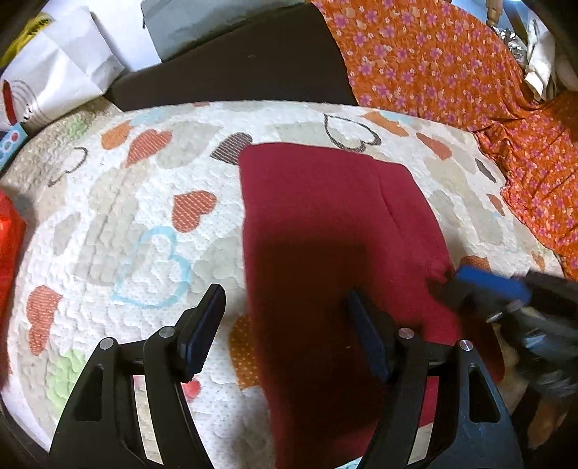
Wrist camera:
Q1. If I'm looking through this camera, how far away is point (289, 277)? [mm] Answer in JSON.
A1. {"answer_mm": 132}

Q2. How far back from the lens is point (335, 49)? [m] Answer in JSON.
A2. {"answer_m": 0.343}

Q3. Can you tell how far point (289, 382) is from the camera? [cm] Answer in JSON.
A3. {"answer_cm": 10.2}

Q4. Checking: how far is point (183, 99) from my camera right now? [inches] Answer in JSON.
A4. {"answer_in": 16.4}

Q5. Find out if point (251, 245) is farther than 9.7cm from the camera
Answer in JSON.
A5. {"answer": true}

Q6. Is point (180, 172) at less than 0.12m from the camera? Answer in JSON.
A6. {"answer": false}

